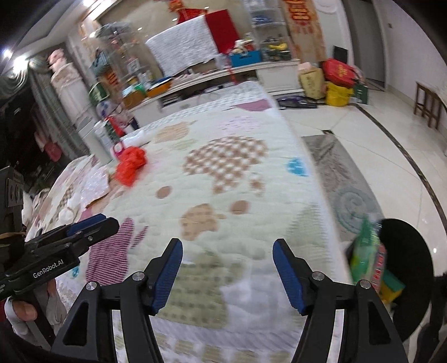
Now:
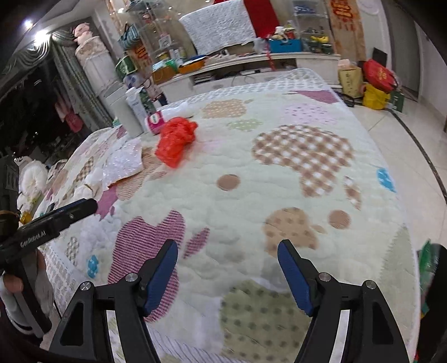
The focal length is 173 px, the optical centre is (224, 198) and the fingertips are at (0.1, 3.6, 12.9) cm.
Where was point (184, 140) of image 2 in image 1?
[135, 165]
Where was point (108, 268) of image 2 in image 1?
[86, 268]
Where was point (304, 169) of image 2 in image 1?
[218, 173]
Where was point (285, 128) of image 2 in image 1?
[213, 142]
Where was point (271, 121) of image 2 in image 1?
[204, 137]
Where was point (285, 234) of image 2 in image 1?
[196, 223]
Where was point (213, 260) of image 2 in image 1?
[149, 247]
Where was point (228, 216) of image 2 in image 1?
[161, 216]
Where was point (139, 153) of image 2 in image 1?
[106, 177]
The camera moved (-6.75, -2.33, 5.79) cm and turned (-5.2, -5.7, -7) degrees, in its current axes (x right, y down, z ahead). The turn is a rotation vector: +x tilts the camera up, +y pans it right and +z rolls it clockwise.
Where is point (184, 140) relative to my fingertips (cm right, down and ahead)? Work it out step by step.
In image 1: (135, 165)
Lens distortion: too large to triangulate
Depth by eye ≈ 24.0 cm
Right of the camera ≈ -5.9 cm
Down from the camera ≈ -8.6 cm
From the fingertips = (right, down, depth) - fingertips = (-5.9, -8.6, 24.0) - (0.1, 3.6, 12.9) = (-6.0, -12.2, 11.1) cm
Between the fingers? no
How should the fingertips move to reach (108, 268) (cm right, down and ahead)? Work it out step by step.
In image 1: (86, 268)
Lens distortion: noticeable, but triangulation still works here
Corrected for the turn = (86, 268) rotated by (5.2, 5.7, 7) degrees = (110, 232)
Disparity in y = 232 - 268 = -36 px
Pixels from centre = 232 - 198 = 34 px
Depth = (focal length · move down - pixels from centre · move ahead) / disparity = (173 · (-2.33) - 34 · 5.79) / (-36) = (-403.09 - 196.86) / (-36) = -599.95 / (-36) = 16.7 cm
Right of the camera ≈ -14.5 cm
Down from the camera ≈ 8.7 cm
From the fingertips = (right, down, depth) - fingertips = (-14.5, 8.7, 16.7) - (0.1, 3.6, 12.9) = (-14.6, 5.1, 3.8) cm
Between the fingers? no
